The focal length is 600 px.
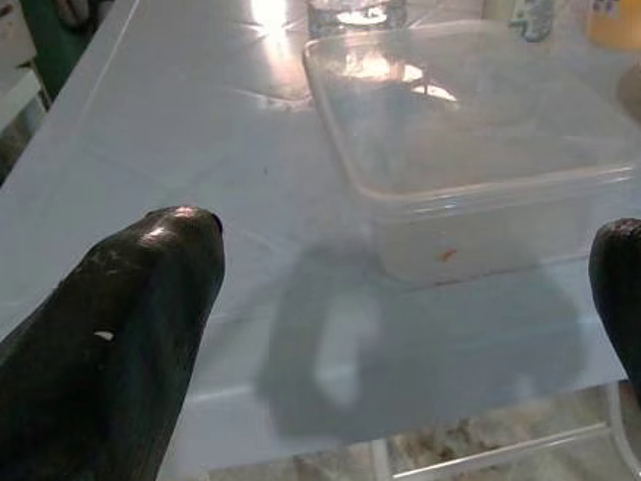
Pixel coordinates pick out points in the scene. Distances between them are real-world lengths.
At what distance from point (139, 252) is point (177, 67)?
0.400m

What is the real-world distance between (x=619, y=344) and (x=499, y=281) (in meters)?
0.126

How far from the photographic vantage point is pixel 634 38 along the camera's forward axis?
0.379 metres

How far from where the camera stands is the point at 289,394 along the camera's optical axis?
19.4 cm

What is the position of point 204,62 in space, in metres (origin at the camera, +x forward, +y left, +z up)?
(0.449, 0.087, 0.135)

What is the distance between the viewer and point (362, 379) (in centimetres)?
19.6

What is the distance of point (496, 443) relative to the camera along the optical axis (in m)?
0.876

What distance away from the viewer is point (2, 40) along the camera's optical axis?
1288 mm

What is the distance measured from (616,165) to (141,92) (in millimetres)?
324

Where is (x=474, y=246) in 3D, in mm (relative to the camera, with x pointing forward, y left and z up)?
(211, -56, -2)

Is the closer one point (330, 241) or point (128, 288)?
point (128, 288)

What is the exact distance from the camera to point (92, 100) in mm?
413

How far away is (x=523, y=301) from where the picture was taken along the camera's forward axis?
0.208m

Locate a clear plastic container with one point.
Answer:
(479, 141)

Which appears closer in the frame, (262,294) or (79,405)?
(79,405)

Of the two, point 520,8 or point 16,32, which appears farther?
point 16,32

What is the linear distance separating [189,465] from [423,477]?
681 mm

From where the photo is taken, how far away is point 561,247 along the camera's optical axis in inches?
8.69
